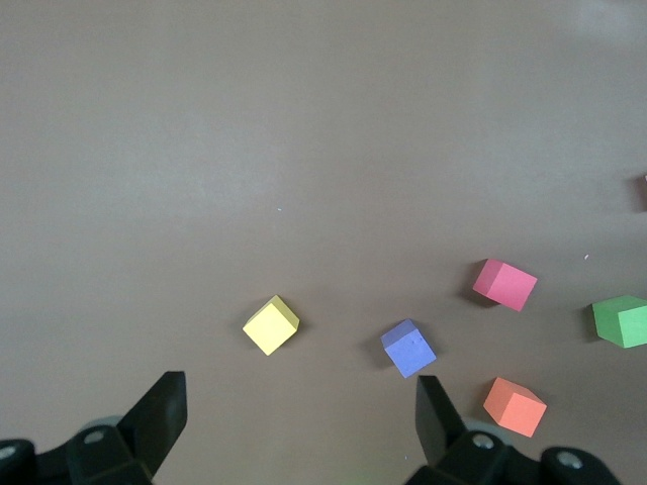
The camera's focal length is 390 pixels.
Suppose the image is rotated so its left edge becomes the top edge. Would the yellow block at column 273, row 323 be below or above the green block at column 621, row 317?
above
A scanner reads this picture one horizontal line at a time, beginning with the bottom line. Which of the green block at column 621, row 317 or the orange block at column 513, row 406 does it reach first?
the orange block
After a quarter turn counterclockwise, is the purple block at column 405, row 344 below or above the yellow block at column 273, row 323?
above
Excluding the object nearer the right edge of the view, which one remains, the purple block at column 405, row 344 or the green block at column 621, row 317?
the purple block
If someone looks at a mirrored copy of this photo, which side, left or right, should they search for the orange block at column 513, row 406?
left
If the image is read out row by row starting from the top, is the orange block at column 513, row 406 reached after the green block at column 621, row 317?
yes
